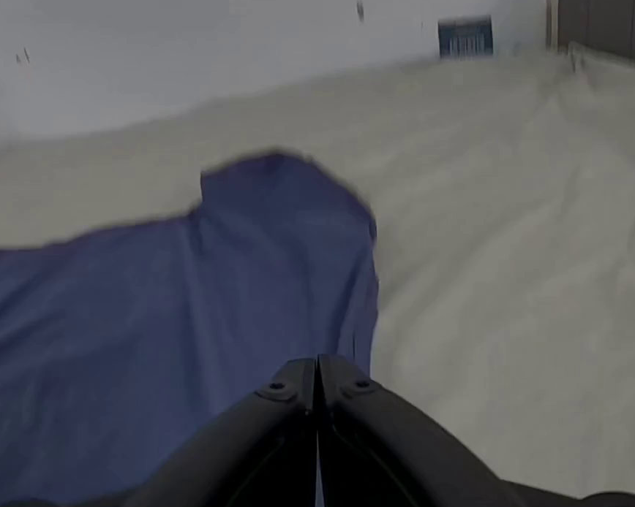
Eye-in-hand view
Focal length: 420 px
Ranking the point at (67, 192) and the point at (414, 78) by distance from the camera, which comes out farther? the point at (414, 78)
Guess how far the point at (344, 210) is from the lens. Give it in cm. ~48.2 cm
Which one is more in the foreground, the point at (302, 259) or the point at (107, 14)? the point at (302, 259)
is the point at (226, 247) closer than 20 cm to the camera no
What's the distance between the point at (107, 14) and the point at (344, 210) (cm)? ~92.1 cm
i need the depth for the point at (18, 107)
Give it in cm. ~99.9 cm
